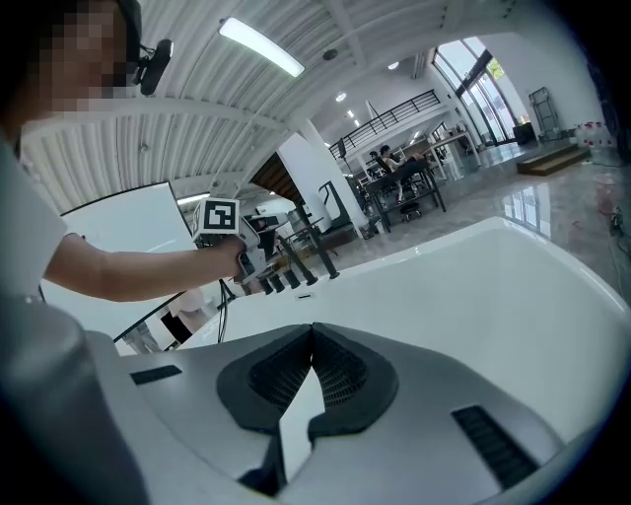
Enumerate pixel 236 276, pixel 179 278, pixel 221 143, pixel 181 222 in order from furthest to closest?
pixel 221 143
pixel 181 222
pixel 236 276
pixel 179 278

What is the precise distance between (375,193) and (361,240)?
919 millimetres

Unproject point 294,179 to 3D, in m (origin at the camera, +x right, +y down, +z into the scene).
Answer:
(-0.423, -1.680, 3.266)

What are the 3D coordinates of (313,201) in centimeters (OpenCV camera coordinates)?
(1.5, -117.7, 345.8)

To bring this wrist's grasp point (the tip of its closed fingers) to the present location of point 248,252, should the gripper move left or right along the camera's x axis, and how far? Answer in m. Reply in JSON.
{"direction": "left", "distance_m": 0.110}

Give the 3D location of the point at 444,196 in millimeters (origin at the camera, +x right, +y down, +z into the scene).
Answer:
(2304, -946, 2013)

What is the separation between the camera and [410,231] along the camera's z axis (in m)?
1.927

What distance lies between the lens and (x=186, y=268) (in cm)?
20.5

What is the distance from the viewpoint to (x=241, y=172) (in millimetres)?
3550

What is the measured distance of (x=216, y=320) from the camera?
874mm

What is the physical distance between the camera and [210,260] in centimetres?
23.0

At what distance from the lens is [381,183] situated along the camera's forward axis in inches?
81.94

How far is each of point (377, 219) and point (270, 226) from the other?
2.612 m

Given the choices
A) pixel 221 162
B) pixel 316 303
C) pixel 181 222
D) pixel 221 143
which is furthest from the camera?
pixel 221 162

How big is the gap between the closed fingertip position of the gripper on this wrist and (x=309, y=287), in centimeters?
50.9

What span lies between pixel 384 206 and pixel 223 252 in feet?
9.472

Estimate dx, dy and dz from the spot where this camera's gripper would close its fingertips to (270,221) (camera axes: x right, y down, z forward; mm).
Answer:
(-79, -114, 191)

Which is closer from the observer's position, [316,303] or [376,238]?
[316,303]

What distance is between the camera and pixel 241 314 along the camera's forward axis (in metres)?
0.861

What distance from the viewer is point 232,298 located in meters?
1.117

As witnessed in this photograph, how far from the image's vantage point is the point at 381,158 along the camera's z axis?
8.859 feet

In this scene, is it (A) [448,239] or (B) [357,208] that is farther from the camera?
(B) [357,208]

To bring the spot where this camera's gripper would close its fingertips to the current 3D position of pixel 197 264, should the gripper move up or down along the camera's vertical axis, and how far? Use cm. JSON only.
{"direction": "up", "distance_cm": 2.9}

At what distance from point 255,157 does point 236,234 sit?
12.780 feet

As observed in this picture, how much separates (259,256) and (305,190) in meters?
3.401

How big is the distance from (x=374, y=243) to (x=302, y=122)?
2704 millimetres

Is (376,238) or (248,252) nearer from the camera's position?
(248,252)
